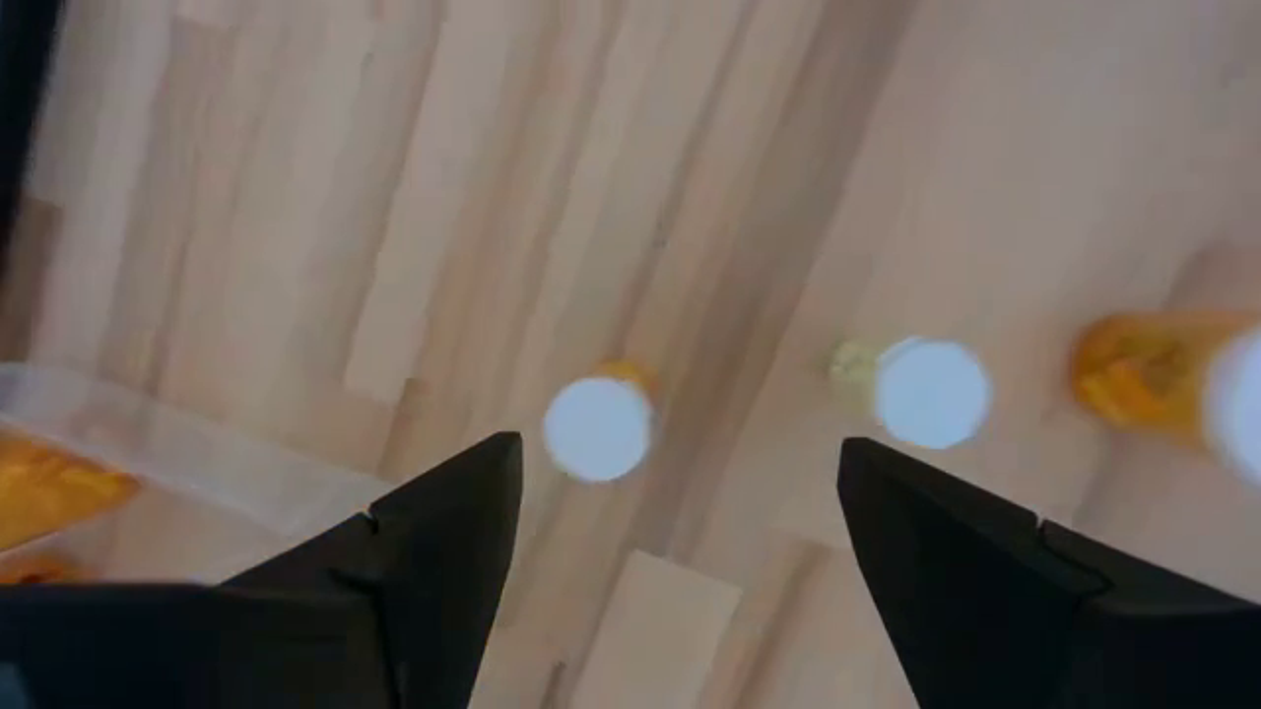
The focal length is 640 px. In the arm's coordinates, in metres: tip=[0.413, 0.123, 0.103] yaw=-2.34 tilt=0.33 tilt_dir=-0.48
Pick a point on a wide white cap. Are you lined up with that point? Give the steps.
Wide white cap: pixel (1232, 412)
Going straight down, the gripper lands at: (698, 406)
Error right in the image ≈ 0.122 m
Error up in the image ≈ 0.006 m
Image right, in the arm's axes = (cos(yaw), sin(yaw)) = (cos(-2.34), sin(-2.34)) = (-0.696, -0.718)
Image up, in the arm's axes = (-sin(yaw), cos(yaw)) = (0.718, -0.696)
Move = error right × image right + error up × image up = 0.122 × (-0.696, -0.718) + 0.006 × (0.718, -0.696) = (-0.081, -0.092) m
Goal = tip + move = (0.413, 0.123) + (-0.081, -0.092) = (0.332, 0.031) m
Distance to move = √((-0.081)² + (-0.092)²) = 0.123 m
Lined up (within 0.02 m)? 0.123 ≥ 0.02, so no
